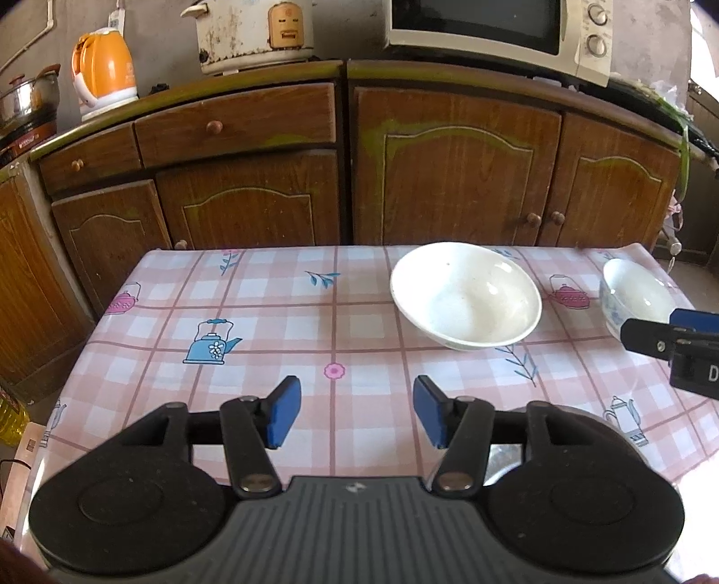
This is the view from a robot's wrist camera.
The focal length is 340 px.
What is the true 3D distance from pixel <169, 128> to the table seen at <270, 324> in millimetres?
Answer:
419 mm.
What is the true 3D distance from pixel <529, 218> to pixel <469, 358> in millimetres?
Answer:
406 mm.
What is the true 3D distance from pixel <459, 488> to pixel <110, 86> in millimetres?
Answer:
924 mm.
